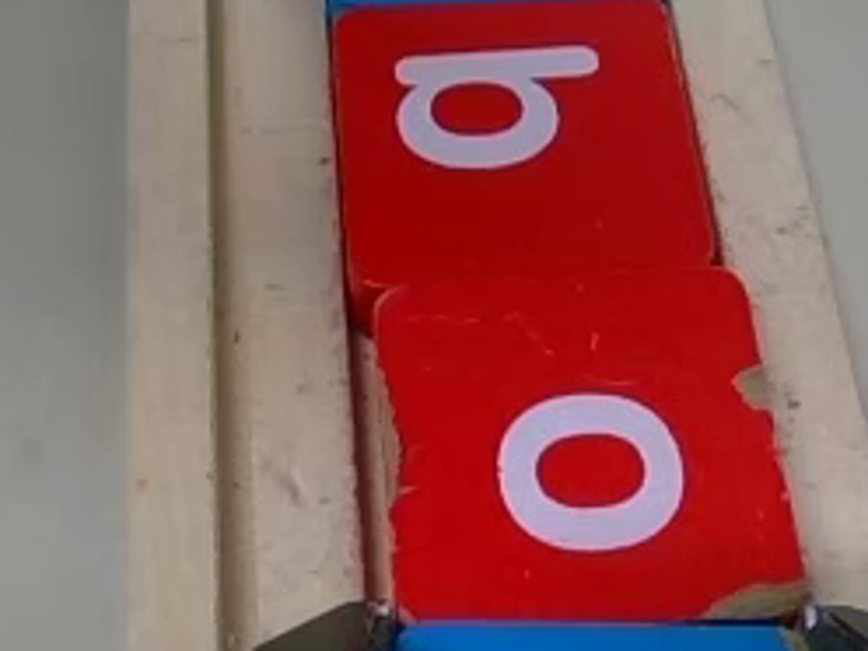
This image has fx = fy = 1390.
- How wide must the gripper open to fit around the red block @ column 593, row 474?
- roughly 2.7 cm
